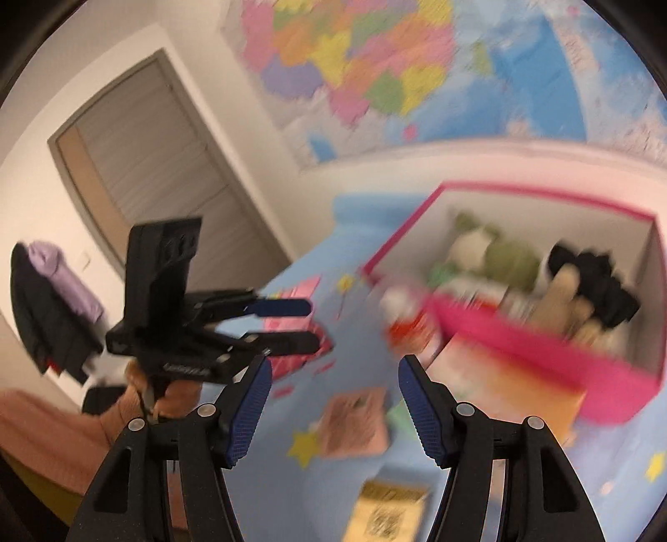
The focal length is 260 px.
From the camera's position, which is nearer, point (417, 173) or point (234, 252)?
point (417, 173)

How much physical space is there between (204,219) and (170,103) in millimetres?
782

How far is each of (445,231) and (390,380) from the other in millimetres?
210

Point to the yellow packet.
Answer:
[385, 515]

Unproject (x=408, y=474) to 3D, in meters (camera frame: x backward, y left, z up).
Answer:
(-0.170, -0.061, -0.152)

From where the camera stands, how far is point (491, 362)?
15.9cm

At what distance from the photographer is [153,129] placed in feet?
3.115

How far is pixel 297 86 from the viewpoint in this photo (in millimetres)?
446

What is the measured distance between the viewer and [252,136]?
881 mm

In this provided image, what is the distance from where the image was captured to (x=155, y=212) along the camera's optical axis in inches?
44.46

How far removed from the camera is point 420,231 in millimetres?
292

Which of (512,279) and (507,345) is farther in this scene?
(512,279)

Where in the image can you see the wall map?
(375, 67)

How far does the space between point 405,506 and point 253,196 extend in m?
1.529

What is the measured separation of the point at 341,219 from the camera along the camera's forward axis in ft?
2.087

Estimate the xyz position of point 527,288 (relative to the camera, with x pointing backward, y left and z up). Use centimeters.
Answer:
(-21.0, -19.6, 0.5)

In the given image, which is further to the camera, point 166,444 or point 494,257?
point 494,257

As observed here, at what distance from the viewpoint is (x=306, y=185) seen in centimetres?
81.2

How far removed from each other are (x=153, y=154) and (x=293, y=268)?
1253mm
